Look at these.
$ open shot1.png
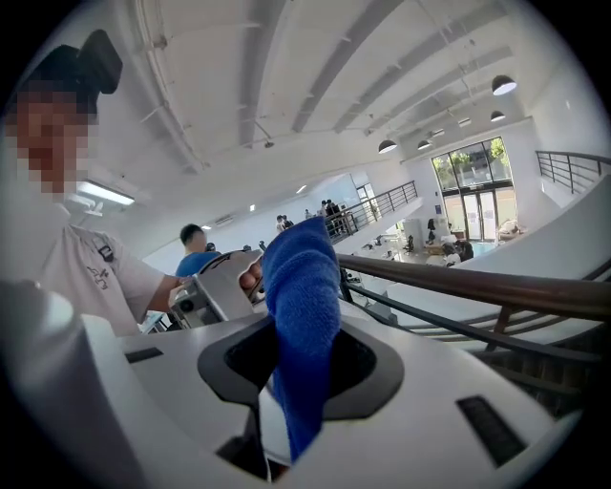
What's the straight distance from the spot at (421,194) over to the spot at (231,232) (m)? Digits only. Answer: 9.7
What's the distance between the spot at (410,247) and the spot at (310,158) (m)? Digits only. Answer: 6.9
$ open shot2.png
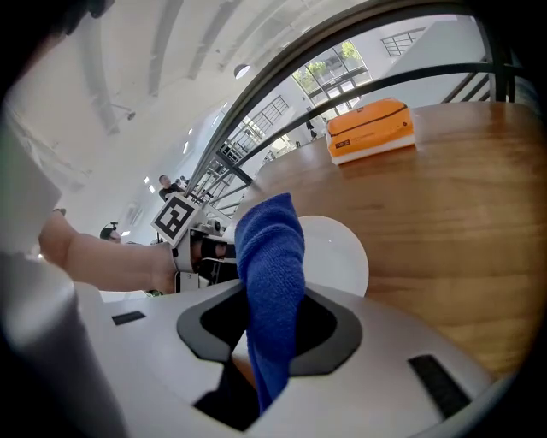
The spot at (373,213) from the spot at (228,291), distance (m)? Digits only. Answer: 0.2
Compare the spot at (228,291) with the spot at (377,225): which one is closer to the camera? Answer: spot at (228,291)
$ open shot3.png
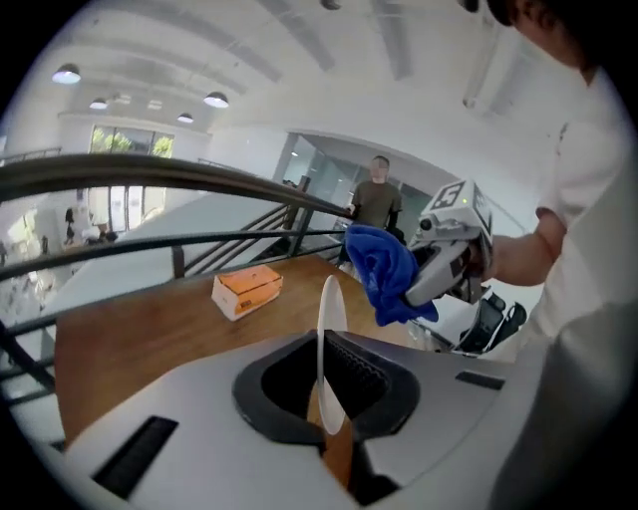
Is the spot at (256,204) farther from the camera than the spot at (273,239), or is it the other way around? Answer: spot at (273,239)
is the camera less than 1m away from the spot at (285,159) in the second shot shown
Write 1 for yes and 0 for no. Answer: 1
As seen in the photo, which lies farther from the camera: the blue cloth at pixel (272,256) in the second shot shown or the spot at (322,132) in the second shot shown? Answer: spot at (322,132) in the second shot shown
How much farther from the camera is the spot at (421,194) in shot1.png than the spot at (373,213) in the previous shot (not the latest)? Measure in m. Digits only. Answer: 5.6
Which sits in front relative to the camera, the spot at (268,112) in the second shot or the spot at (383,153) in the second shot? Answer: spot at (383,153) in the second shot
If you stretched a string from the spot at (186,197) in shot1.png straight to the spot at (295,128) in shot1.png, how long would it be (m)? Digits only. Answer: 3.5
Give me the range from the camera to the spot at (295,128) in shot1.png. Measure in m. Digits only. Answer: 3.5
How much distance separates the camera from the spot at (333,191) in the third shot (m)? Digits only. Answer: 4.4
